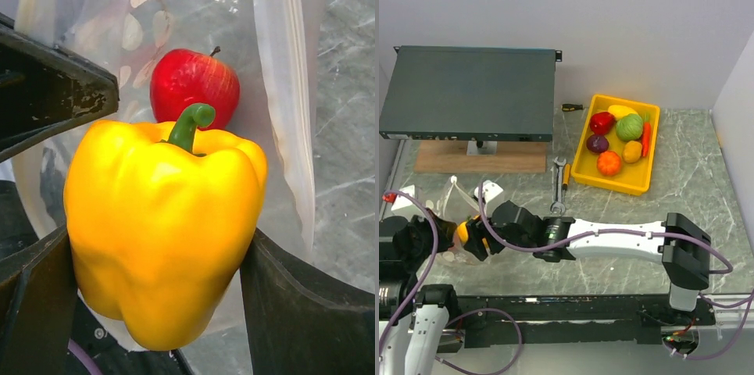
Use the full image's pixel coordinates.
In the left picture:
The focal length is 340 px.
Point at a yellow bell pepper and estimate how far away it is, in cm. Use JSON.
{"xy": [166, 227], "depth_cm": 9.9}
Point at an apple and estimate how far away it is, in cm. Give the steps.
Location: (194, 78)
Opposite edges: (150, 82), (239, 96)
Apparent size = sqrt((239 - 150)**2 + (96 - 82)**2) = 90 px
Actual size ~ 7.5 cm
Depth = focal length * actual size / apparent size = 340 * 7.5 / 90 = 28.3 cm
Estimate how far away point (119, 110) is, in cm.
38.1
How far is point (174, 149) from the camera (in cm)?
10.3
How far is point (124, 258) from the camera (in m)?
0.107
